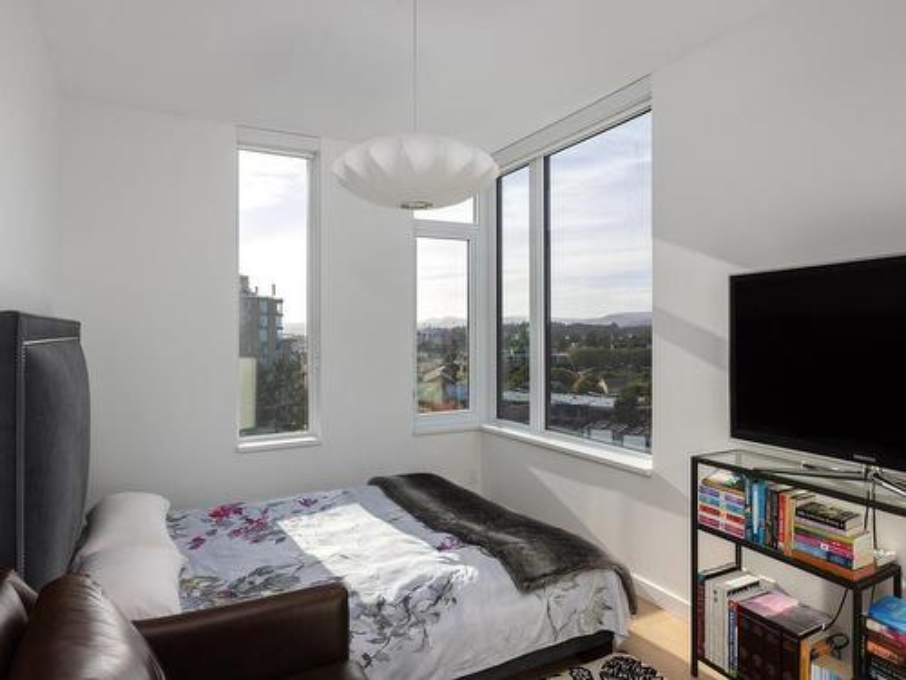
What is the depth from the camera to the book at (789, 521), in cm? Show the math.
Edges: (805, 491), (781, 549)
Physical size across the line of sight ≈ 22.1 cm
Apparent size = √((805 − 781)² + (549 − 491)²) = 63 px
Focal length ≈ 580 px
Distance from the camera = focal length × physical size / apparent size = 580 × 22.1 / 63 = 203.5 cm
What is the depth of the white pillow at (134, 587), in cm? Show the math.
Edges: (73, 566), (182, 566)
Physical size across the line of sight ≈ 35.1 cm
Apparent size = 182 − 73 = 109 px
Distance from the camera = focal length × physical size / apparent size = 580 × 35.1 / 109 = 186.8 cm
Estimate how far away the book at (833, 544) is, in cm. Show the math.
Edges: (793, 544), (873, 545)
Physical size across the line of sight ≈ 26.2 cm
Apparent size = √((873 − 793)² + (545 − 544)²) = 80 px
Distance from the camera = focal length × physical size / apparent size = 580 × 26.2 / 80 = 189.9 cm
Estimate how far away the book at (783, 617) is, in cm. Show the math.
Edges: (748, 598), (823, 629)
Physical size across the line of sight ≈ 29.9 cm
Apparent size = √((823 − 748)² + (629 − 598)²) = 81 px
Distance from the camera = focal length × physical size / apparent size = 580 × 29.9 / 81 = 214.1 cm
